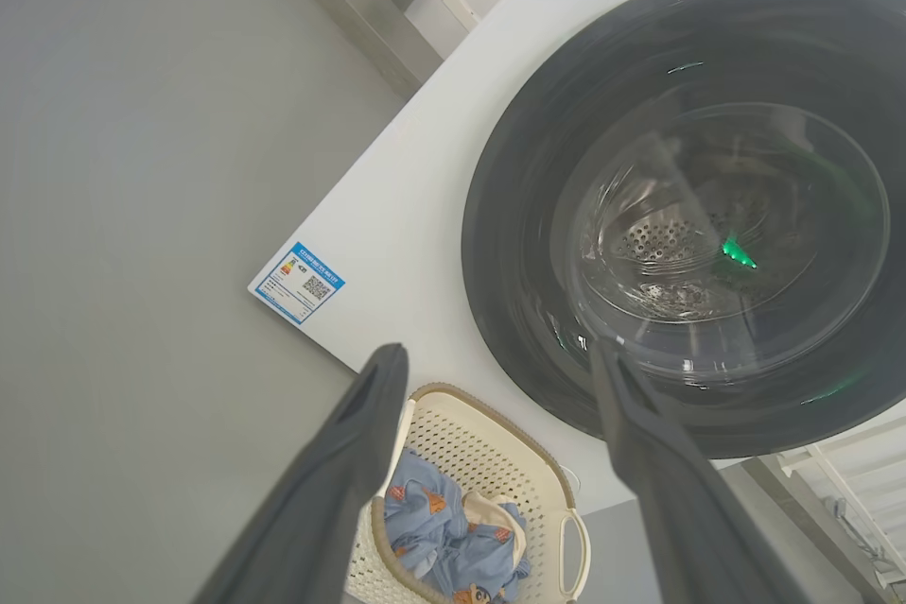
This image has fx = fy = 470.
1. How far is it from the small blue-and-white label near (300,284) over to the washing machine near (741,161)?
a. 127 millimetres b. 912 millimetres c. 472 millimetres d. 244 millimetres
c. 472 millimetres
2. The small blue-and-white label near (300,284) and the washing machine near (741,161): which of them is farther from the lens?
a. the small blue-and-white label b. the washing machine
a. the small blue-and-white label
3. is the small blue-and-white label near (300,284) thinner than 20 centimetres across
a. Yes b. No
a. Yes
